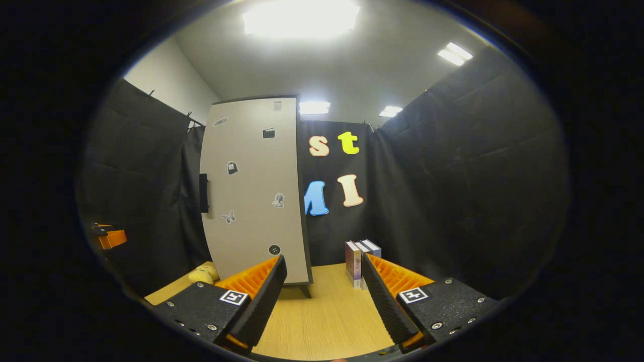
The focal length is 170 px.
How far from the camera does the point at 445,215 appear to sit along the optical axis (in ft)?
2.281

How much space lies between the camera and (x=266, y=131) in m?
0.535

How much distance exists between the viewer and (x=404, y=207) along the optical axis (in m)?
1.044

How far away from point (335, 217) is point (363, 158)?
67.2 centimetres

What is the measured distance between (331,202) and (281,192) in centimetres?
78.7

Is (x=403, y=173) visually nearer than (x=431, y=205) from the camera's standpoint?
No

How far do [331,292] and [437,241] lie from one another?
67.5cm

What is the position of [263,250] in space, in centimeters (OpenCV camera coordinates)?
(-19.7, 24.9, 47.1)

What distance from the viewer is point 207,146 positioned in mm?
488

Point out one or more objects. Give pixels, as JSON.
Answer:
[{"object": "table", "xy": [322, 321]}, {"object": "handle", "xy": [203, 192]}]

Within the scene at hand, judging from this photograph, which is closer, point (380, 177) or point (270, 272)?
point (270, 272)

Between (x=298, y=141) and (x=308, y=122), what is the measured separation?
1116 millimetres

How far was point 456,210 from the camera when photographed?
62.4 cm

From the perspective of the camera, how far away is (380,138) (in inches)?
55.37

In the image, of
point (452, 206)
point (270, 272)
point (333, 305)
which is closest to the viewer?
point (270, 272)

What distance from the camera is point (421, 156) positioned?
0.900m

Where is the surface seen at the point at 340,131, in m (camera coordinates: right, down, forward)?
(0.181, -0.604, 1.536)

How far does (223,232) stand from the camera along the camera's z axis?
1.501ft
